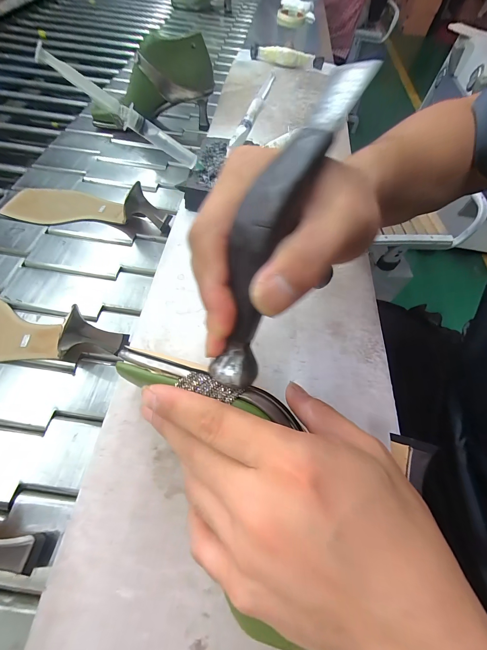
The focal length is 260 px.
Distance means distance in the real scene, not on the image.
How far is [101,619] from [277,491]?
0.156 metres

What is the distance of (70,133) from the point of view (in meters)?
0.528

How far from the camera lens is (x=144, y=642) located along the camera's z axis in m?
0.157

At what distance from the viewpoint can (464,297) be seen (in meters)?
1.377

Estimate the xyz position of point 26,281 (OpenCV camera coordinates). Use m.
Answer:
(-0.278, -0.056, 0.339)

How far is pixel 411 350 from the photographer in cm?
42.2

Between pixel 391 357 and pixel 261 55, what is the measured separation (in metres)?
0.736

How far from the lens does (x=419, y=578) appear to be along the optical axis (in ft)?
0.327

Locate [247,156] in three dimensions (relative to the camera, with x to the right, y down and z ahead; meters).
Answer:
(0.002, -0.080, 0.126)

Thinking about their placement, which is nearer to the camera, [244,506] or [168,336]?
[244,506]

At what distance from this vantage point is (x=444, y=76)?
128.0 centimetres

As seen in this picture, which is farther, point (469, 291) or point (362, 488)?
point (469, 291)

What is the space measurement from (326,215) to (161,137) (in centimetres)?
26.7

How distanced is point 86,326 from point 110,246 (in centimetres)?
16.2

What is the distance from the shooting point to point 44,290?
33.5 cm

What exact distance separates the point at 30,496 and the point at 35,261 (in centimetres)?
28.2

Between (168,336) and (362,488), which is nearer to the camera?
(362,488)

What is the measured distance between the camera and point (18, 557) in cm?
19.3

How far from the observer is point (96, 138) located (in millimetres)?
528

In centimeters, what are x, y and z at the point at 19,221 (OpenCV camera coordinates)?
(-32.9, -15.2, 38.8)

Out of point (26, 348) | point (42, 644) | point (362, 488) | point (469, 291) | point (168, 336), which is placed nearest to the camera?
point (362, 488)

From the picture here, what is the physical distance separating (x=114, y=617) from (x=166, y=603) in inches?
1.21

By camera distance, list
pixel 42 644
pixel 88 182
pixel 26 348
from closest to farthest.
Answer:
1. pixel 42 644
2. pixel 26 348
3. pixel 88 182
